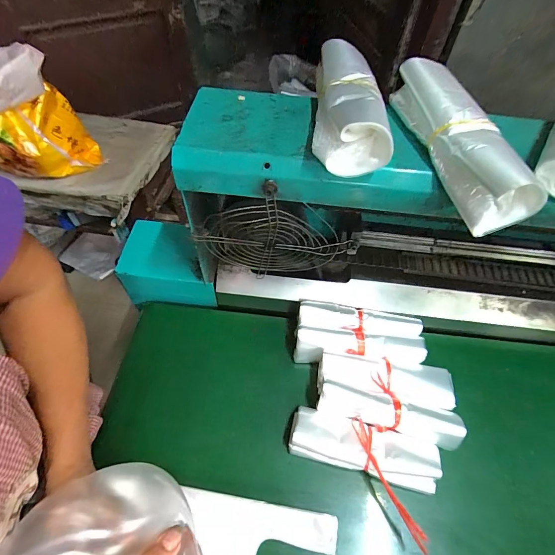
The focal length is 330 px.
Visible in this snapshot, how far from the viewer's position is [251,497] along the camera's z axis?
0.45m

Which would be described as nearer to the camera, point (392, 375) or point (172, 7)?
point (392, 375)

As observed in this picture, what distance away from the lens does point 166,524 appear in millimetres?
286

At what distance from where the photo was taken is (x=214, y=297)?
1.915 ft

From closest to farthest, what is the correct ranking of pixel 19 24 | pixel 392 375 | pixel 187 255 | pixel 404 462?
pixel 404 462
pixel 392 375
pixel 187 255
pixel 19 24

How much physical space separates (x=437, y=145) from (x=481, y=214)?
0.270 ft

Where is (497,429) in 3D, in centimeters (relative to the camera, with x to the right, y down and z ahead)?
(33.6, 23.2, 50.5)

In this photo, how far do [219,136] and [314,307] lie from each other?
0.30 metres

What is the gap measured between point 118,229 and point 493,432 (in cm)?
100.8

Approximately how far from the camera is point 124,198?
0.92 m

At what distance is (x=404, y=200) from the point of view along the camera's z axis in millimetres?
347

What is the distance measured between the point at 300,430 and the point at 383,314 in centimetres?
23.1

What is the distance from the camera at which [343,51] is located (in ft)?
1.27

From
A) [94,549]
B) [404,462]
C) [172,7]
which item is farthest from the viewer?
[172,7]

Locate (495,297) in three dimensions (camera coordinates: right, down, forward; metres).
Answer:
(0.361, 0.033, 0.550)

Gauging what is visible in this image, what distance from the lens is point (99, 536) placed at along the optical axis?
0.26 meters

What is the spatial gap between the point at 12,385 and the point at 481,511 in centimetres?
56.2

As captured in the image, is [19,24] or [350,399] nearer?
[350,399]

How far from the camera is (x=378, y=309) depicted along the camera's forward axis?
562 millimetres

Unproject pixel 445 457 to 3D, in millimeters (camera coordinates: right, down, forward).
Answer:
(243, 261, 480)

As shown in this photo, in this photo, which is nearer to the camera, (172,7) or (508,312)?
(508,312)

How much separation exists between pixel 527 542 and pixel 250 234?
1.751 feet

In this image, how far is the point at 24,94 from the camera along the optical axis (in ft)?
2.60
